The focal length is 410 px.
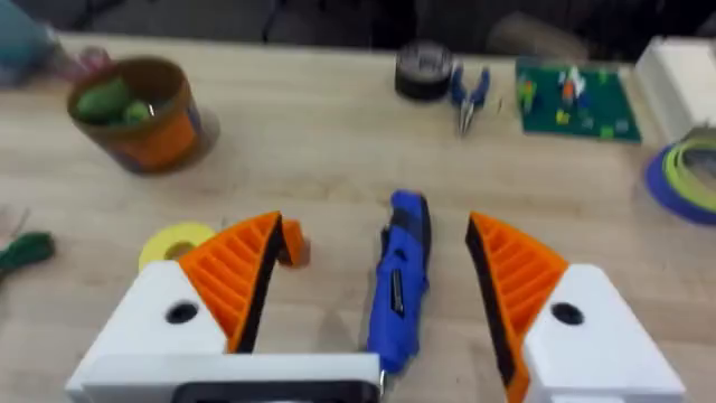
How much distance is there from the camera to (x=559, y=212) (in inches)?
19.99

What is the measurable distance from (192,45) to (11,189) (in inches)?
13.77

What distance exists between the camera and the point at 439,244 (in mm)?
481

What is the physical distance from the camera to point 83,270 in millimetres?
462

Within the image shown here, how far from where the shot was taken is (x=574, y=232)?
491mm

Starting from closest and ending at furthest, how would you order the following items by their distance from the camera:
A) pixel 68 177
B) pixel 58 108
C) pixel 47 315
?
1. pixel 47 315
2. pixel 68 177
3. pixel 58 108

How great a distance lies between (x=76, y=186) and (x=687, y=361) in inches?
28.63

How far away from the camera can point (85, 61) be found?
2.204 ft

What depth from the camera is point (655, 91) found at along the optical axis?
2.019 ft

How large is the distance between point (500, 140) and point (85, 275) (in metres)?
0.55

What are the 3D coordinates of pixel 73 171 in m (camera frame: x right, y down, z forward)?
(-0.384, -0.032, 0.543)

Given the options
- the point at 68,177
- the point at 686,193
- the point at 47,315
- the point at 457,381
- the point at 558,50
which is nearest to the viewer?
the point at 457,381

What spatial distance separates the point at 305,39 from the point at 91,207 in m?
1.89

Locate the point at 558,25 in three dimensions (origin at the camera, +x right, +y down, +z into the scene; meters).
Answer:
(1.110, -0.965, 2.312)

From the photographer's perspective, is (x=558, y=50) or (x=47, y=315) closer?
(x=47, y=315)

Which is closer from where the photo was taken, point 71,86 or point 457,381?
point 457,381

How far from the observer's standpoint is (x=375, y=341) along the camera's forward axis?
0.38 metres

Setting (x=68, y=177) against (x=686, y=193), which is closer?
(x=686, y=193)

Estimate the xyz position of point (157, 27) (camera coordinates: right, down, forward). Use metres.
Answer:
(-1.129, -0.926, 2.248)

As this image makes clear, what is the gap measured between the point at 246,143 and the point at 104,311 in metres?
0.27

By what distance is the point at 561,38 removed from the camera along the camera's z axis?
2120 mm

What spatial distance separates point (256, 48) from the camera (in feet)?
2.30

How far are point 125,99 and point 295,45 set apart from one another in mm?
1771
